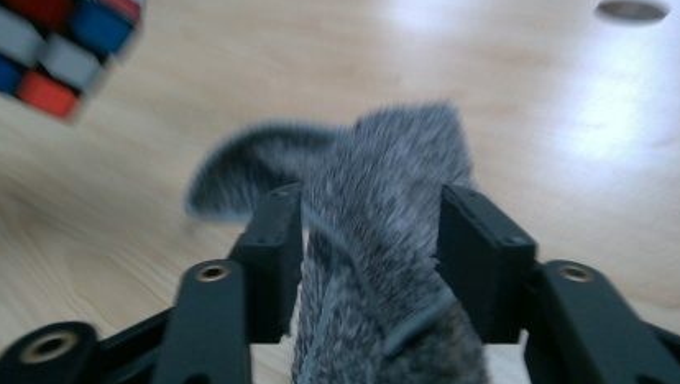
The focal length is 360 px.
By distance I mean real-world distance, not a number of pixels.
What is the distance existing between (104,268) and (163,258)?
1.34 inches

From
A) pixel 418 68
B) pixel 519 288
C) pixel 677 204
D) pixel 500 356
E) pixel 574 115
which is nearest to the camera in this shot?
pixel 519 288

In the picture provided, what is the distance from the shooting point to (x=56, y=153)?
0.897ft

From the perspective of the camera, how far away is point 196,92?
302 millimetres

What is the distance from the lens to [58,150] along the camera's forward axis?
0.276 m

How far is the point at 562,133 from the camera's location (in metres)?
0.214

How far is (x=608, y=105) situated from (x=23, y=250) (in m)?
0.371

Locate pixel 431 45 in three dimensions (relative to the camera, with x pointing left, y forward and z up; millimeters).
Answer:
(-77, 299, 124)

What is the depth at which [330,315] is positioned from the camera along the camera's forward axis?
13.5 centimetres

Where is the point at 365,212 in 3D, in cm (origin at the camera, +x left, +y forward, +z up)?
(-1.2, 16.9, -1.0)

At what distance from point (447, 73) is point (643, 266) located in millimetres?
176

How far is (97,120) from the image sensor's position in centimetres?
29.6

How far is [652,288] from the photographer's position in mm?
150

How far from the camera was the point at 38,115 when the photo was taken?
0.315 m

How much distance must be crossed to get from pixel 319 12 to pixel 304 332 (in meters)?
0.335

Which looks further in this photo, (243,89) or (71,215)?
(243,89)

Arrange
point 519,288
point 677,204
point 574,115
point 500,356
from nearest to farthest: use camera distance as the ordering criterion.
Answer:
point 519,288, point 500,356, point 677,204, point 574,115

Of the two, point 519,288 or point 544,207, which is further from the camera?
point 544,207

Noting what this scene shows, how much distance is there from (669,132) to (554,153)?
6.7 centimetres

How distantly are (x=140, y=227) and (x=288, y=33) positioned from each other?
0.234 m

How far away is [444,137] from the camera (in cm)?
20.6

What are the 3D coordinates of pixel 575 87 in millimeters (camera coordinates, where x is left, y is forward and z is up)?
(-160, 239, 71)

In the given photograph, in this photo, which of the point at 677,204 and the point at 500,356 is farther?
the point at 677,204
